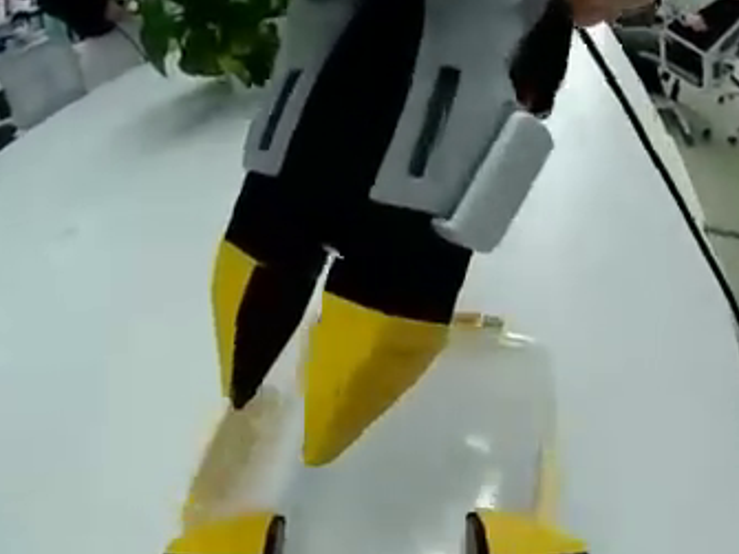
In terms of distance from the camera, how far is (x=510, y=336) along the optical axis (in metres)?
0.28

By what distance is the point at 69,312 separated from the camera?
0.33m

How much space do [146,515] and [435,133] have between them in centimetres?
22.6

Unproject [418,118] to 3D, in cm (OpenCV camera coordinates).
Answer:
(1.0, -3.5, 10.0)

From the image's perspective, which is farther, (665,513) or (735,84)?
(735,84)

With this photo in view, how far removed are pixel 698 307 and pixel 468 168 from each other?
29.1 centimetres

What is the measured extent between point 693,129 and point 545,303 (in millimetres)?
3041

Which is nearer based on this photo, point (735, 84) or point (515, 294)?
point (515, 294)

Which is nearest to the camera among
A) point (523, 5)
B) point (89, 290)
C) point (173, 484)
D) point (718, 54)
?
point (523, 5)

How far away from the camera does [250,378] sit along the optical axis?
145 mm

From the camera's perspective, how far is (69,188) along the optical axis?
50.8 centimetres

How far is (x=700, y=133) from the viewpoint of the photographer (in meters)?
2.38

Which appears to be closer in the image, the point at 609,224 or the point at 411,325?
the point at 411,325

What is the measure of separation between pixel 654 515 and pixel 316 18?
25.7cm

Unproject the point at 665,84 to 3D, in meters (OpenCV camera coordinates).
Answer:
(2.008, -1.355, 2.557)

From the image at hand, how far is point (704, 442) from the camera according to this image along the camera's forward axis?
202 mm

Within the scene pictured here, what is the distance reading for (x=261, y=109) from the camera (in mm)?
142

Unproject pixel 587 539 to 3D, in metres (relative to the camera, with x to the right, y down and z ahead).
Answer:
(0.101, 0.122, 0.176)

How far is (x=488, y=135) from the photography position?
9.0 cm

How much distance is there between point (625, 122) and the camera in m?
0.53

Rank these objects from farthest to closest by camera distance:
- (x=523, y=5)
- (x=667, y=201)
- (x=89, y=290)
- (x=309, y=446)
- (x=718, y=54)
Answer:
(x=718, y=54), (x=667, y=201), (x=89, y=290), (x=309, y=446), (x=523, y=5)

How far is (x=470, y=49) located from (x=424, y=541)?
0.19m

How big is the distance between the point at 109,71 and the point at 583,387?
145.2 centimetres
